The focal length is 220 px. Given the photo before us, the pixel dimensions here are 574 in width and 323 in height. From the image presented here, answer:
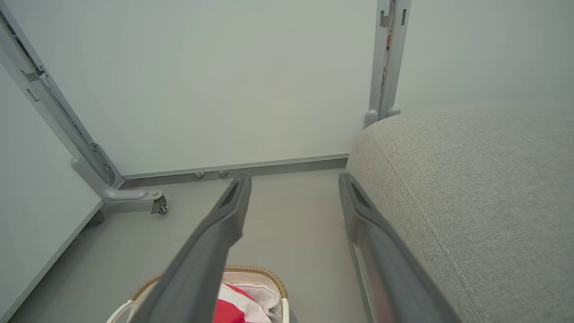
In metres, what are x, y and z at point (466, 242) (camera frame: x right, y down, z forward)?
(0.173, 0.079, 0.205)

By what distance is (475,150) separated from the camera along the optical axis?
279 mm

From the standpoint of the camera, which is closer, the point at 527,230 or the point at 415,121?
the point at 527,230

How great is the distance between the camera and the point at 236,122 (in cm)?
69.3

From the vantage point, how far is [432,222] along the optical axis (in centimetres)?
23.5

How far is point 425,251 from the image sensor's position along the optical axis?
22.5 cm

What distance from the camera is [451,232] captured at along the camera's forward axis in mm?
218

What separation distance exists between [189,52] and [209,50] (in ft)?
0.172

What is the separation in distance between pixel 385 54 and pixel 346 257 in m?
0.536

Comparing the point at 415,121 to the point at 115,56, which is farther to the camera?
the point at 115,56

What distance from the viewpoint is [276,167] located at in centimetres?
84.1

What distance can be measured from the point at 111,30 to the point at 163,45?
13.2cm

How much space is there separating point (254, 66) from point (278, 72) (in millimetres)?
70

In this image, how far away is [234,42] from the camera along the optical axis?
56.7cm

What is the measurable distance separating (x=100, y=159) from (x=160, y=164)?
19.3 cm

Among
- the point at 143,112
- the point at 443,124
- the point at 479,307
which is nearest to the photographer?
the point at 479,307

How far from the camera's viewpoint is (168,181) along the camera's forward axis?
2.839ft

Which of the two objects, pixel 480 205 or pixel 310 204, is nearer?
pixel 480 205

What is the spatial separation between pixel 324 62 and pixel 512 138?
1.453ft

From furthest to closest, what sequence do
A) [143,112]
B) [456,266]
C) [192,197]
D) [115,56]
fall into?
[192,197] → [143,112] → [115,56] → [456,266]

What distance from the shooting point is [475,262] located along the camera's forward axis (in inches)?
7.48

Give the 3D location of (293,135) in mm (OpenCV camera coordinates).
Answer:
(21, -82, 719)

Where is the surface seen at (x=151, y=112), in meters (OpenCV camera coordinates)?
(-0.421, -0.150, 0.673)
